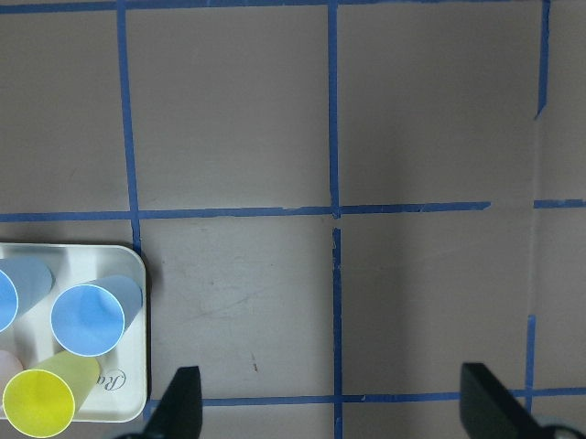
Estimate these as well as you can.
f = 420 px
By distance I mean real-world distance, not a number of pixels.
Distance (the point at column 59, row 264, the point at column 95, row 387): 159 mm.
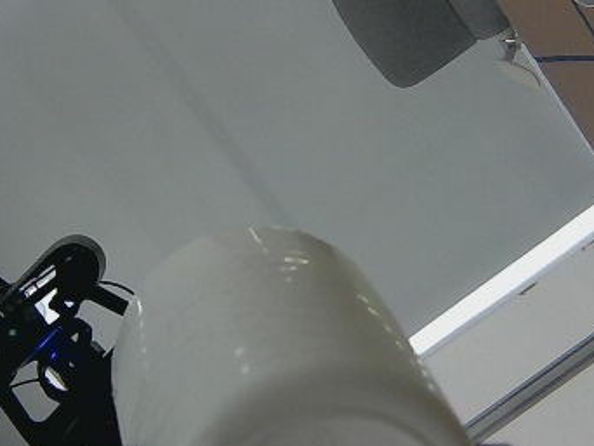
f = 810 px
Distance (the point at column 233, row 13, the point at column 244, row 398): 2196 mm.
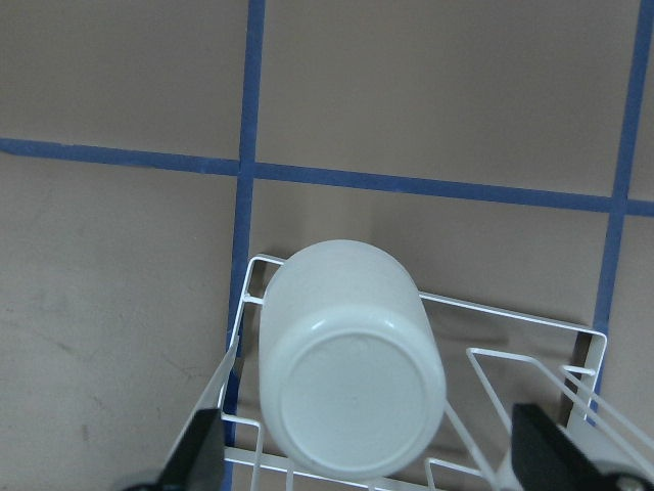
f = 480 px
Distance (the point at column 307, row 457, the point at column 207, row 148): 204 mm.
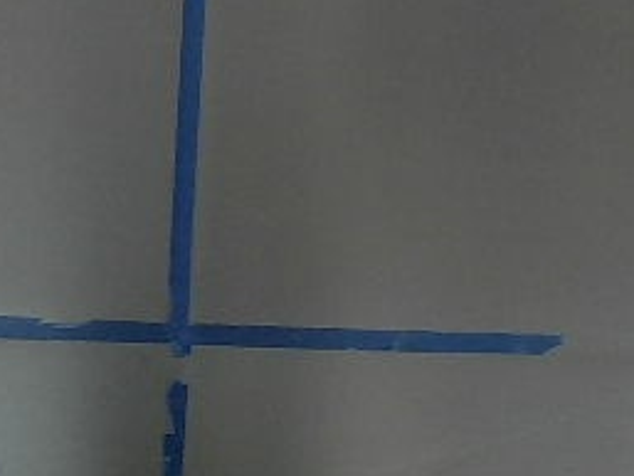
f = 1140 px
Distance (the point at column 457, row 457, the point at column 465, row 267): 91 mm.
